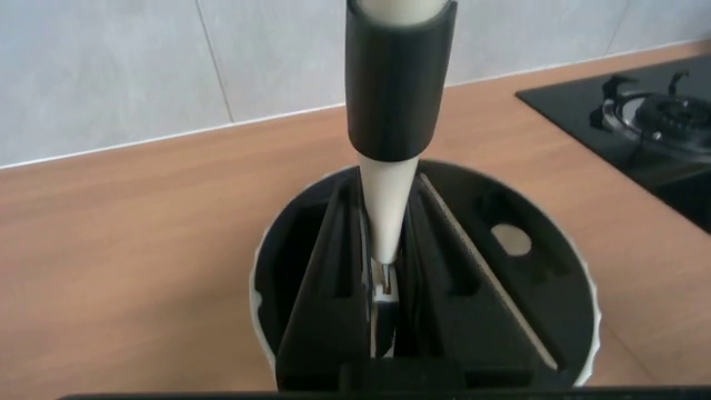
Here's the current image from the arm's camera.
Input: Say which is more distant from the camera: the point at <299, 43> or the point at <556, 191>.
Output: The point at <299, 43>
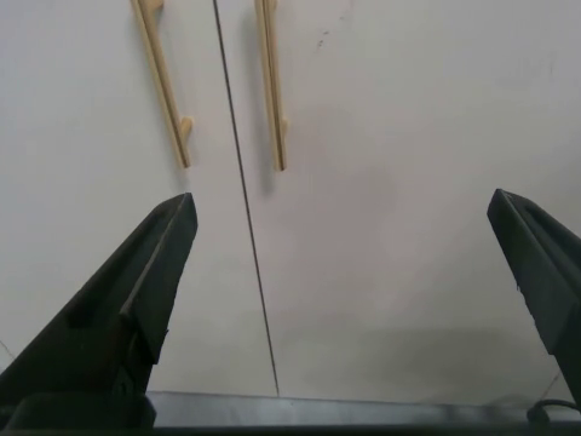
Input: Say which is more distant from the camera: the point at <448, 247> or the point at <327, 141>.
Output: The point at <448, 247>
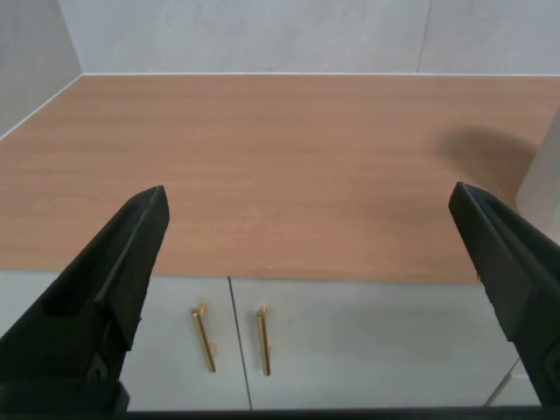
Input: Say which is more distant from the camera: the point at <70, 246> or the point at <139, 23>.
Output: The point at <139, 23>
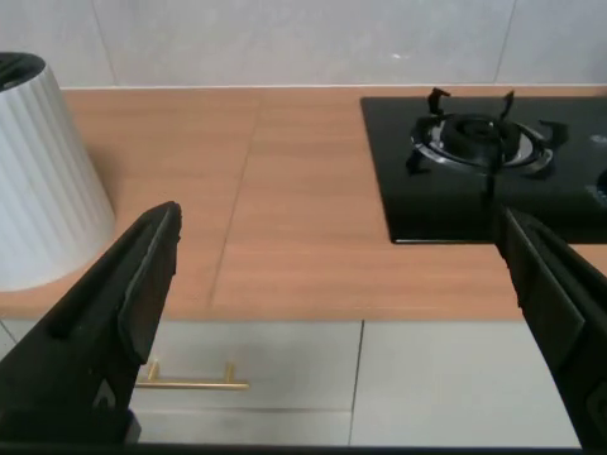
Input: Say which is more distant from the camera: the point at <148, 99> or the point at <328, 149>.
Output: The point at <148, 99>
